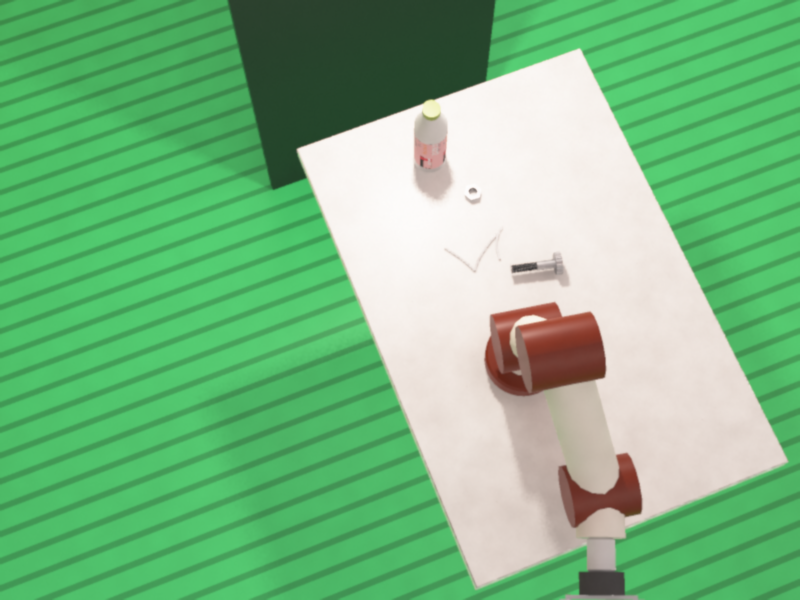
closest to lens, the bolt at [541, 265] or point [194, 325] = the bolt at [541, 265]
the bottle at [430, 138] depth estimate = 2.10 meters
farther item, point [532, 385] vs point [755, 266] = point [755, 266]
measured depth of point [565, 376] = 1.71 meters
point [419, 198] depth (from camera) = 2.21 meters
